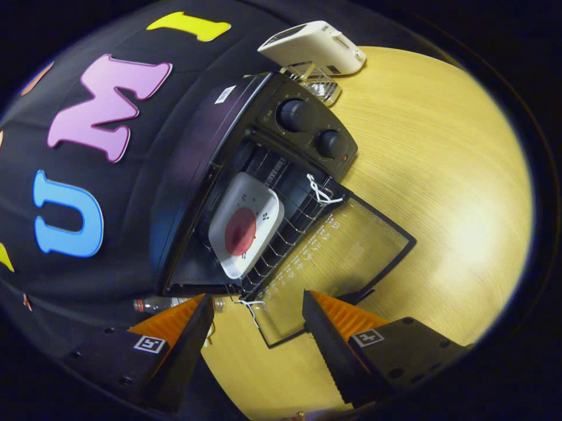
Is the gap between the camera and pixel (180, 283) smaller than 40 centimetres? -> Yes
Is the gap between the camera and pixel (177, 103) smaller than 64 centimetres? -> Yes
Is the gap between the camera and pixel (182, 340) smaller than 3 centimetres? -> No
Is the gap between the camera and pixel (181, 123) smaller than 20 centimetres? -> No
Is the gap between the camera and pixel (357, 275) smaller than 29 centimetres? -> Yes
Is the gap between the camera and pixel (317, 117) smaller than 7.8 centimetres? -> No
